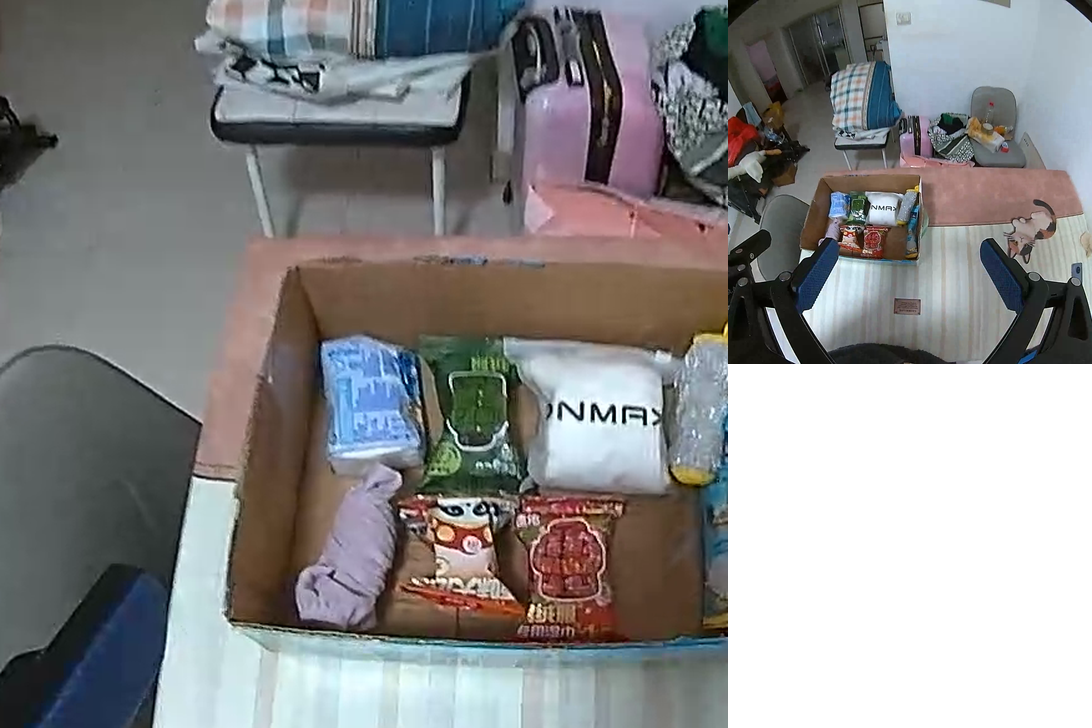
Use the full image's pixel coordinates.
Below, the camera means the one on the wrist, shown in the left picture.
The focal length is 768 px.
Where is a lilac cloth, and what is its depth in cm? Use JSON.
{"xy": [343, 560], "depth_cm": 47.4}
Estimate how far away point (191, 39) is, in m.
2.084
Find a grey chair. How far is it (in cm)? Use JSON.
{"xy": [45, 491], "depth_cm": 48.6}
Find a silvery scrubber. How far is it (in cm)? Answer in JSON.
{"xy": [706, 403], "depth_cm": 50.9}
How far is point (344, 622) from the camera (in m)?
0.442
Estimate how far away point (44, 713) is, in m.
0.072
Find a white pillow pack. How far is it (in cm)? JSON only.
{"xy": [598, 431], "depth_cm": 50.5}
